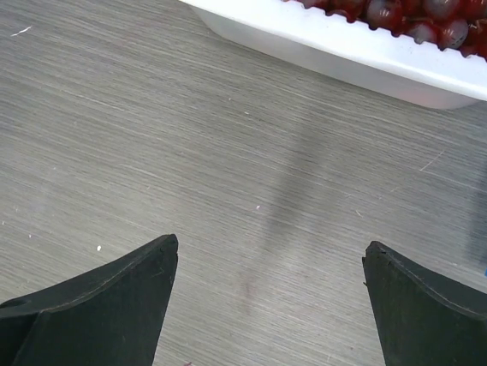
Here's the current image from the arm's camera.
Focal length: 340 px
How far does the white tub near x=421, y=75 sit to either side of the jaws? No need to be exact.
right by 0.07 m
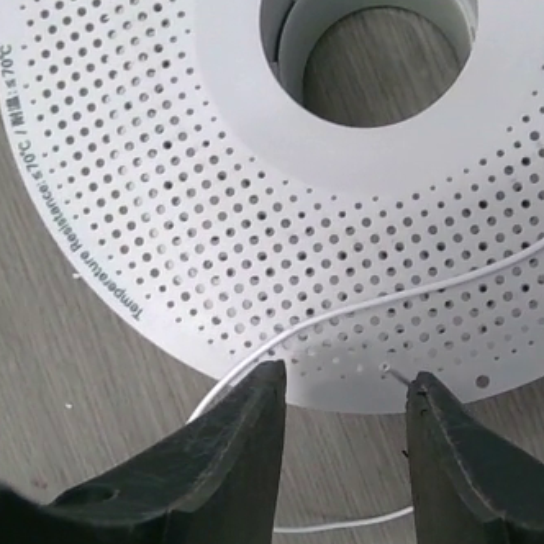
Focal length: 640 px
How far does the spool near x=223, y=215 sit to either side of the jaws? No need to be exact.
left by 0.03 m
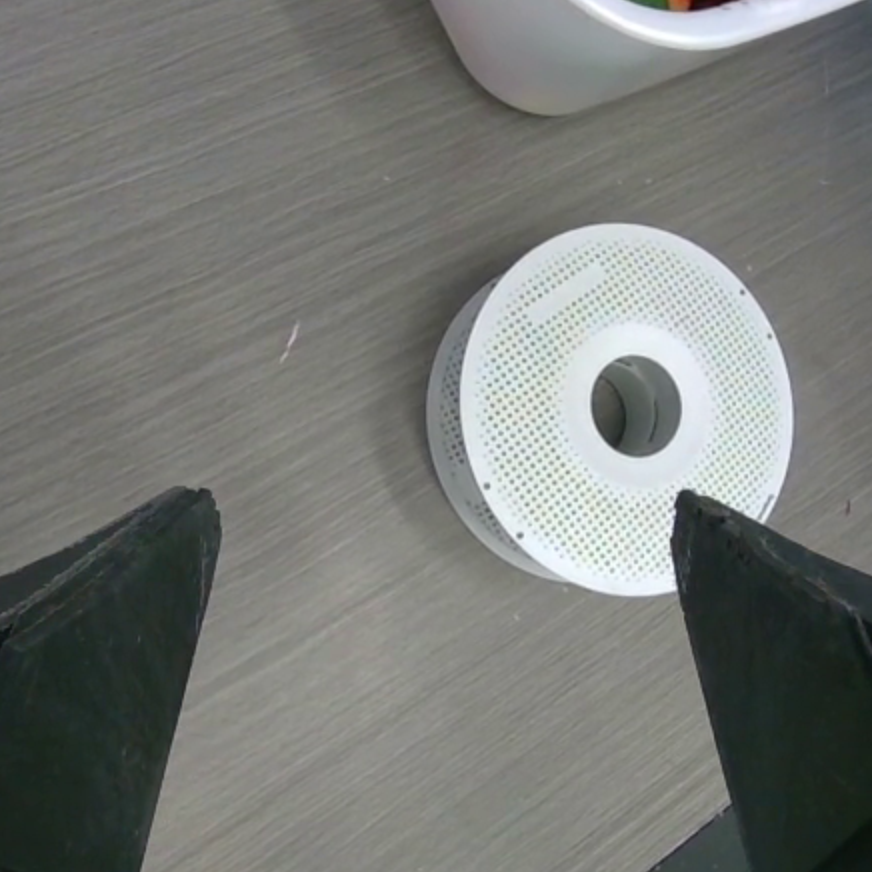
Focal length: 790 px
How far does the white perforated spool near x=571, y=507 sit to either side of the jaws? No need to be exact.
right by 0.06 m
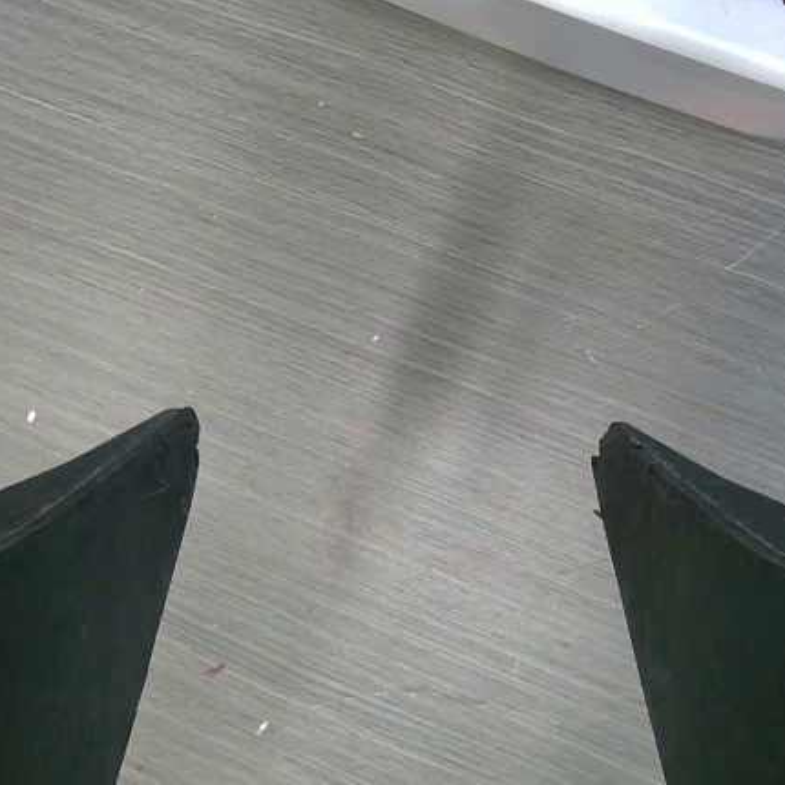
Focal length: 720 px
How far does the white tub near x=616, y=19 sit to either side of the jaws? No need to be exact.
right by 0.05 m
